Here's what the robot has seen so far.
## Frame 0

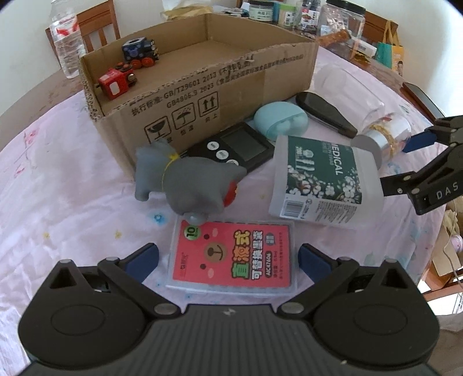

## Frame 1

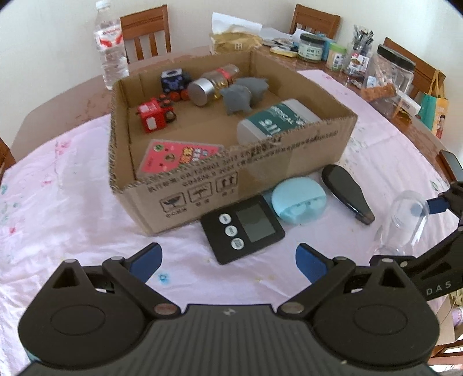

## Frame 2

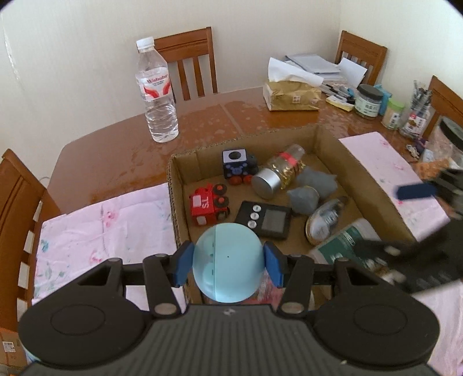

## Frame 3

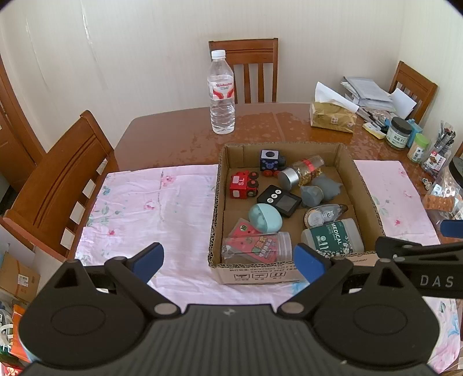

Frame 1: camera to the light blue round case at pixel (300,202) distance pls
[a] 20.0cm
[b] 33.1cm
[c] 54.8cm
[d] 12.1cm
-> a
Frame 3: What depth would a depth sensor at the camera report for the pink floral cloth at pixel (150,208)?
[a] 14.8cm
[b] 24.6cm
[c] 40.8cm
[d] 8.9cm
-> c
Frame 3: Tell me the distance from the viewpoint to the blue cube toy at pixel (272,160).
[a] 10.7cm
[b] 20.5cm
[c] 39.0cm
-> c
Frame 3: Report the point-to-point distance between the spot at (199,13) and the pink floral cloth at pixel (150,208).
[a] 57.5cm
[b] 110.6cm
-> b
